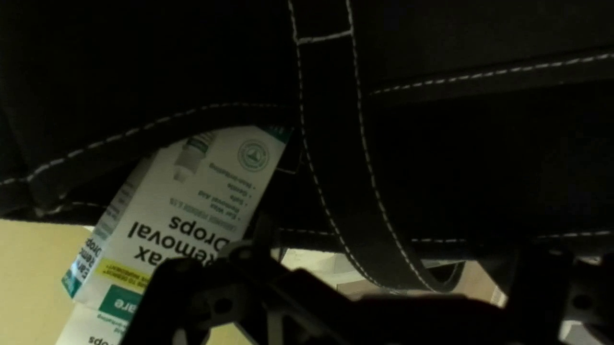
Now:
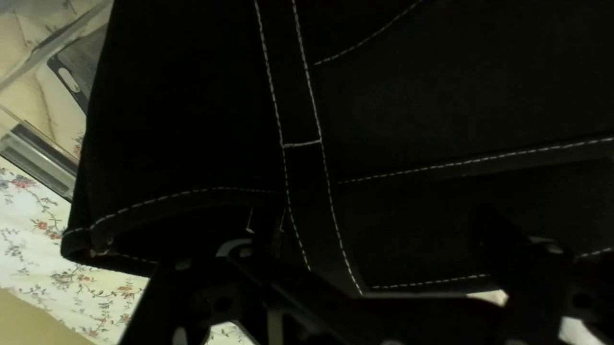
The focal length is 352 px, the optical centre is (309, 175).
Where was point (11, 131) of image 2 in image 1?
out of view
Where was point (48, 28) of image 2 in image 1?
out of view
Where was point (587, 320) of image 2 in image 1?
on the gripper
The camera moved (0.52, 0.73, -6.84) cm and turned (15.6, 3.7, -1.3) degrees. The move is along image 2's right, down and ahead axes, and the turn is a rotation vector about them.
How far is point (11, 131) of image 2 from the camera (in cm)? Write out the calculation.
In image 1: out of view, so can't triangulate
Depth ≈ 19.3 cm
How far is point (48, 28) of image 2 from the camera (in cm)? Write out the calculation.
In image 1: out of view, so can't triangulate
Depth ≈ 40.4 cm
